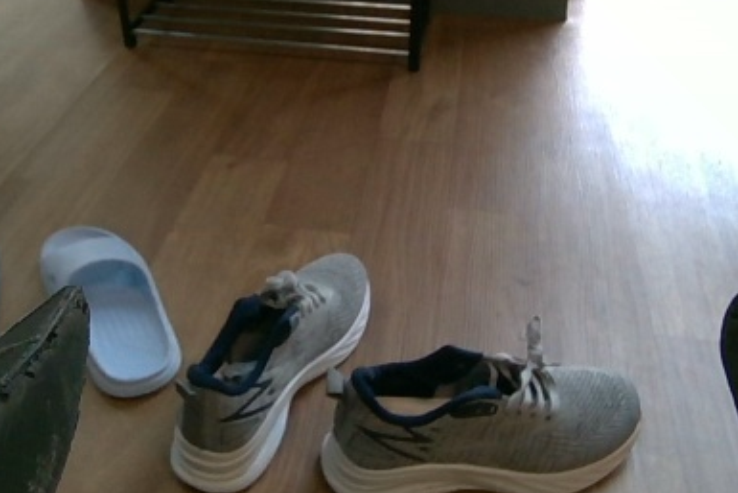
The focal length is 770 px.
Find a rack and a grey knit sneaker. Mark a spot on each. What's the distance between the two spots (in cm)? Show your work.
Rack: at (384, 27), depth ≈ 137.3 cm
Grey knit sneaker: at (298, 328), depth ≈ 66.7 cm
Gap across the image ≈ 38.4 cm
Depth gap = 137.3 − 66.7 = 70.6 cm
Straight-line distance = √(gap across the image² + depth gap²) = √(38.4² + 70.6²) = 80.4 cm
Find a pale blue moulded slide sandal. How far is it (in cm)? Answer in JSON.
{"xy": [133, 342], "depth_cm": 71.7}
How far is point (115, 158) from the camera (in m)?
1.020
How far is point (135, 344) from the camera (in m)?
0.717
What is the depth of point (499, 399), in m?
0.584
